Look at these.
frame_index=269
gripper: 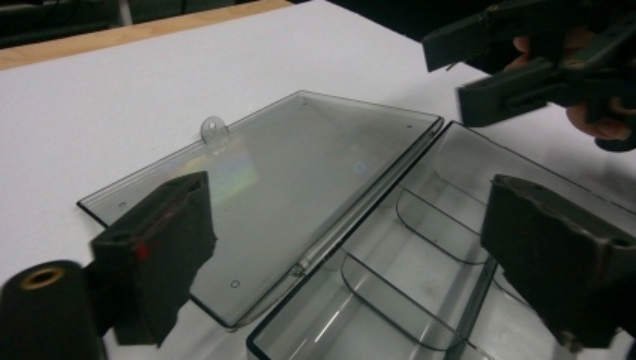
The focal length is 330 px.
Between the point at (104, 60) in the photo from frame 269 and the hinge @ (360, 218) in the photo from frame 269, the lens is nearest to the hinge @ (360, 218) in the photo from frame 269.
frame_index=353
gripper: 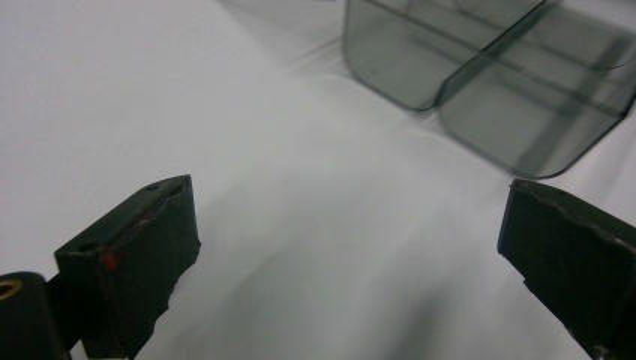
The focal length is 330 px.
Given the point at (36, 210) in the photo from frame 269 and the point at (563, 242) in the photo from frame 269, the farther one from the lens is the point at (36, 210) in the photo from frame 269.
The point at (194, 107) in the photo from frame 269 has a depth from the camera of 25.2 centimetres.
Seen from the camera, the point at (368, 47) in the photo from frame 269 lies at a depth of 38.9 centimetres.
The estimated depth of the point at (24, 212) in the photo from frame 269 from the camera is 16.7 centimetres.
